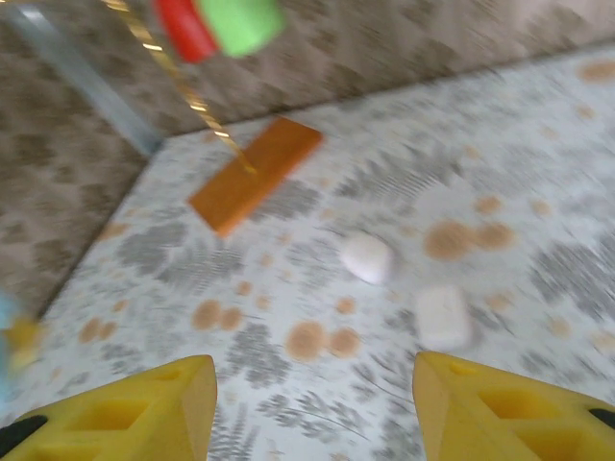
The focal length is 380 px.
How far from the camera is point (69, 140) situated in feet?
2.413

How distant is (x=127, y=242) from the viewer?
646mm

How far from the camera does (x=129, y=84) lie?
0.761 metres

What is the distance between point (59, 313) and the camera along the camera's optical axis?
608 millimetres

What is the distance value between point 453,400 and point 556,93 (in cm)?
47.2

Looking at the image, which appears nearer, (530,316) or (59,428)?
(59,428)

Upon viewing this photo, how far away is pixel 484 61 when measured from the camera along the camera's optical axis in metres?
0.503

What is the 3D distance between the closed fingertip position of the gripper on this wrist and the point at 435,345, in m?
0.241

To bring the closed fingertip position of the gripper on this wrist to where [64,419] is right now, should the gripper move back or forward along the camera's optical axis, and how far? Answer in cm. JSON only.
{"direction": "back", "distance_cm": 3.0}

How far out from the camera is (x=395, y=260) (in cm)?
38.5

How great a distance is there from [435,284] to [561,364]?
11.4 cm

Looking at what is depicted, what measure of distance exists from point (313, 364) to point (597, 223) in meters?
0.280

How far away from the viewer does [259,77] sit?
0.645m

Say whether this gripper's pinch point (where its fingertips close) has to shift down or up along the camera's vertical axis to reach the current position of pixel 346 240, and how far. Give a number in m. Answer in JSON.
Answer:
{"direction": "up", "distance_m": 0.025}

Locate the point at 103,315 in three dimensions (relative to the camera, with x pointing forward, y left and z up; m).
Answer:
(0.552, 0.307, -0.127)

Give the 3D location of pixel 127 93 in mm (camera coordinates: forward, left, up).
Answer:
(787, 387, 289)

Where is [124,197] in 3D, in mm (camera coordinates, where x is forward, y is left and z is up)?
(760, 379, 67)

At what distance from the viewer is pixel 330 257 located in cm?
42.6

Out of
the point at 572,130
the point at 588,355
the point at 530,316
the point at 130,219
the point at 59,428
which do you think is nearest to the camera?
the point at 59,428

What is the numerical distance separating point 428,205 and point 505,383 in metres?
0.353

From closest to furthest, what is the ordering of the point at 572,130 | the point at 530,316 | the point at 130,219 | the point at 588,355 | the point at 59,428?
1. the point at 59,428
2. the point at 588,355
3. the point at 530,316
4. the point at 572,130
5. the point at 130,219

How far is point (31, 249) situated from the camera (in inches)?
26.73

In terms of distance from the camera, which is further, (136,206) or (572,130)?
(136,206)

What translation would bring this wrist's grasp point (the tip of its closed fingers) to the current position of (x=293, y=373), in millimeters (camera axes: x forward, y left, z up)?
(268, 17, -102)

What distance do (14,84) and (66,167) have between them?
0.161 meters

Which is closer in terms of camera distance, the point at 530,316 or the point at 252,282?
the point at 530,316

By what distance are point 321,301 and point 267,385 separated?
0.099m
